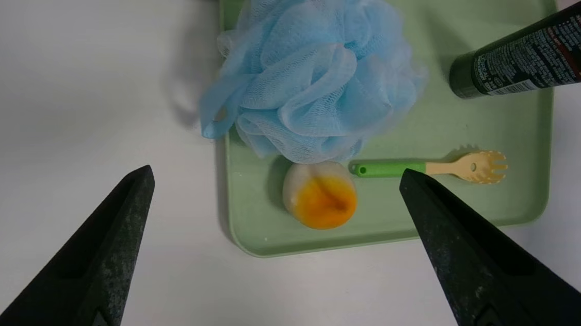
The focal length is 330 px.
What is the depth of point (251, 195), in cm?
30.1
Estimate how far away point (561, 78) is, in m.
0.279
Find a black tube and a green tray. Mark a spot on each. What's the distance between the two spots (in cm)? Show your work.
Black tube: at (527, 62), depth: about 28.2 cm
Green tray: at (451, 126), depth: about 35.5 cm
Gap in the image plane: about 4.7 cm
Depth gap = 35.5 - 28.2 = 7.3 cm
Distance = sqrt(gap in the image plane^2 + depth gap^2) = sqrt(4.7^2 + 7.3^2) = 8.7 cm
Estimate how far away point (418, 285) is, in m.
0.361
